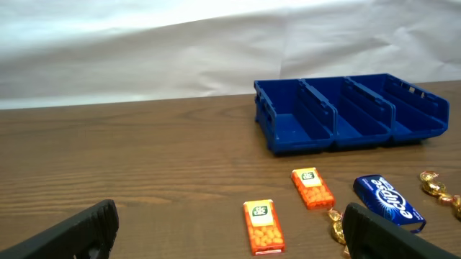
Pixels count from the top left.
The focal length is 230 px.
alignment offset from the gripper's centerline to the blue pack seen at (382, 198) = right: 18 cm, down: 13 cm
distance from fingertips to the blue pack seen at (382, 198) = 27 cm
